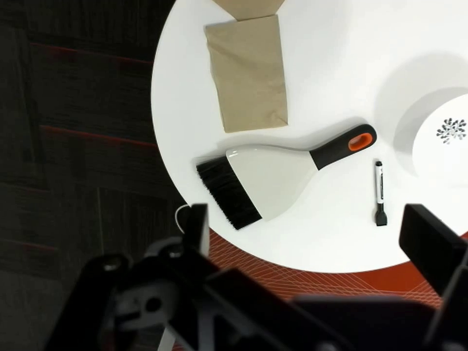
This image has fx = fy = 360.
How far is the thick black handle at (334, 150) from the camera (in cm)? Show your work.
True size ≈ 10.0 cm
Endpoints: (313, 161), (374, 130)
Size in the image = √((374 − 313)² + (161 − 130)²) = 68 px
Distance = focal length × true size ÷ size in the image = 360 × 10.0 ÷ 68 = 52.9 cm
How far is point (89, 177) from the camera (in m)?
1.509
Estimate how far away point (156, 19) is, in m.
1.190
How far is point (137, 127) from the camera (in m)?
1.375
